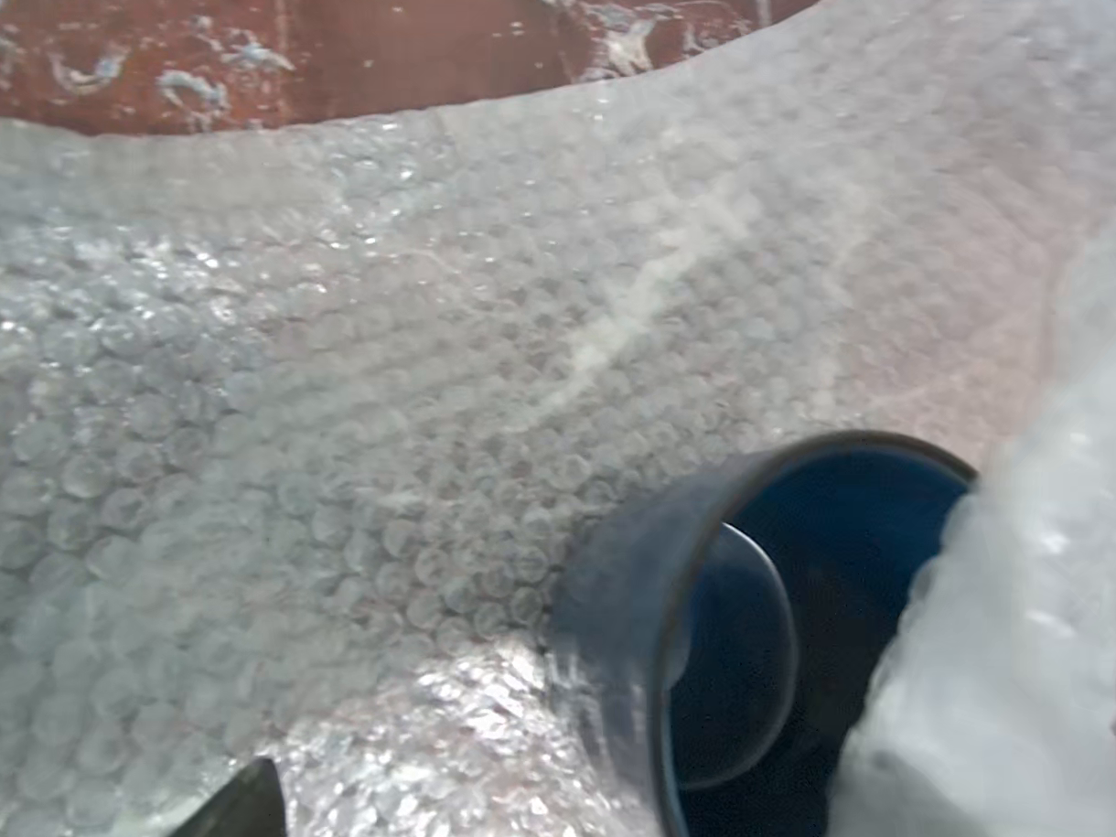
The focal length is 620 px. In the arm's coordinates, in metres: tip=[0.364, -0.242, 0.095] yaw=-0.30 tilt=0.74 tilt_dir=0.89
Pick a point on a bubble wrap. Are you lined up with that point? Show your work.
Bubble wrap: pixel (179, 429)
Going straight down, the gripper lands at: (478, 693)
Error right in the image ≈ -0.078 m
Error up in the image ≈ 0.063 m
Image right, in the arm's axes = (cos(yaw), sin(yaw)) = (cos(-0.30), sin(-0.30)) = (0.955, -0.296)
Image up, in the arm's axes = (-sin(yaw), cos(yaw)) = (0.296, 0.955)
Move = error right * image right + error up * image up = -0.078 * (0.955, -0.296) + 0.063 * (0.296, 0.955) = (-0.056, 0.083) m
New position = tip + move = (0.364, -0.242) + (-0.056, 0.083) = (0.308, -0.159) m
Length of the move = sqrt((-0.056)^2 + 0.083^2) = 0.100 m
Lined up (within 0.02 m)? 0.100 >= 0.02, so no
